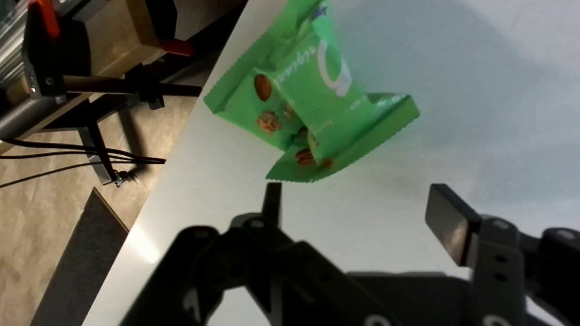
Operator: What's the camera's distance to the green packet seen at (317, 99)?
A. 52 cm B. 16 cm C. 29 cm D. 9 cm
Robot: B.
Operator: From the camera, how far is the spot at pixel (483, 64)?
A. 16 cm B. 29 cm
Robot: A.
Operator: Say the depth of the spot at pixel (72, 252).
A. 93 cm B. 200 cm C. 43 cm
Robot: B.
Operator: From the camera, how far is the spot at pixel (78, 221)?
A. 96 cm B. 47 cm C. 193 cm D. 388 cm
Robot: C.
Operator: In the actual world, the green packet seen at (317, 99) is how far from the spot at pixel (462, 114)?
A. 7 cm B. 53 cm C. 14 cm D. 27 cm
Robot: A.
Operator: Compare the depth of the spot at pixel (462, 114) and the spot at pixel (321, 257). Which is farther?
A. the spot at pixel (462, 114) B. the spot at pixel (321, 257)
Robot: A.
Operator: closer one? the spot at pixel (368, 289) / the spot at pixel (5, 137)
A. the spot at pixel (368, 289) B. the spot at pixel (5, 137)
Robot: A.
